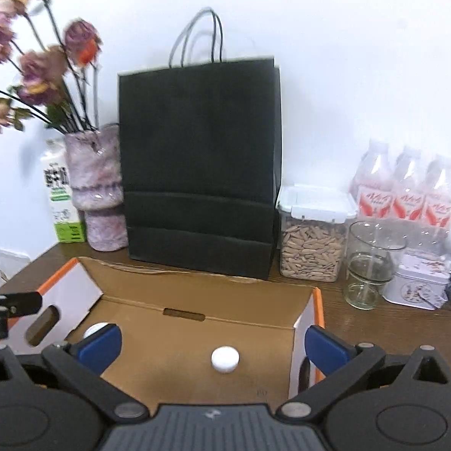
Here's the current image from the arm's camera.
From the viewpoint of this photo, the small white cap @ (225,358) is 30 cm away.
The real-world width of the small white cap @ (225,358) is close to 3 cm.
